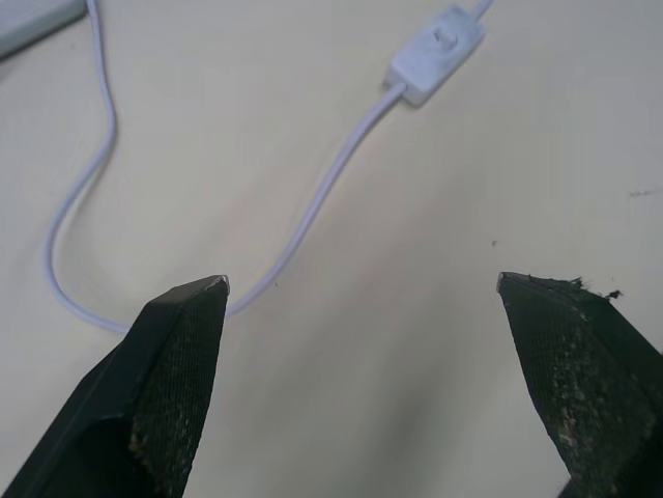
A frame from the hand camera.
> Could you estimate how far point column 312, row 276 is from the camera in m?
0.181
> Order point column 28, row 60 and point column 335, row 239 by distance to the camera: which is closest?
point column 335, row 239
> how far is it point column 437, row 16 to point column 335, row 239
Measure in m.
0.145
> Tell me which of point column 437, row 16 and point column 65, row 199 is more distant from the lens.
point column 437, row 16
> I'd like the distance from the camera to point column 407, row 52. Measure in m.
0.208
> Is point column 132, row 121 nearer than 0.1 m to the camera or not?
no
> How distant is point column 312, row 276 from point column 407, row 52 in m?
0.126
